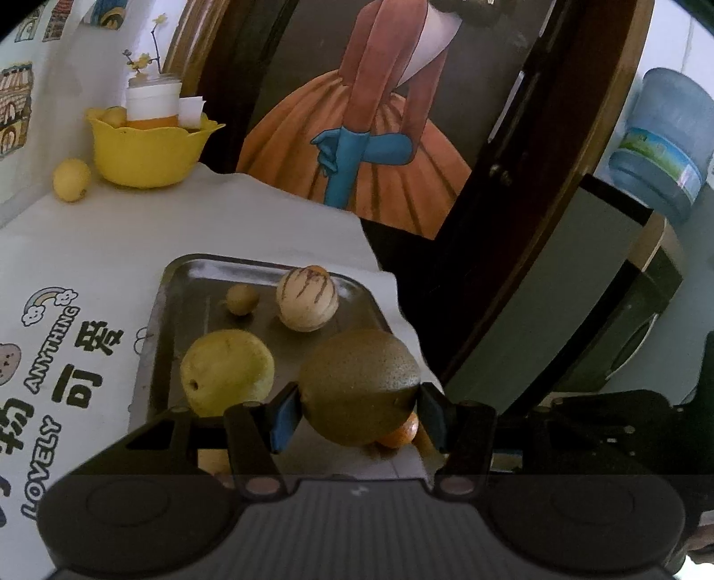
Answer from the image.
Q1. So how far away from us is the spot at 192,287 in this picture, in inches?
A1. 10.4 inches

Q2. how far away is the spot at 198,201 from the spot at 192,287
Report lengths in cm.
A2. 20.0 centimetres

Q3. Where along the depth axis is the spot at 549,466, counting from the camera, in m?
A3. 0.061 metres

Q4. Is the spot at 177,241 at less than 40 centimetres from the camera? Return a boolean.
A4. true

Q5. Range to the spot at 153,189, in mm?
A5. 377 millimetres

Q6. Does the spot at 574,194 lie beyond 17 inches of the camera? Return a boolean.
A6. true

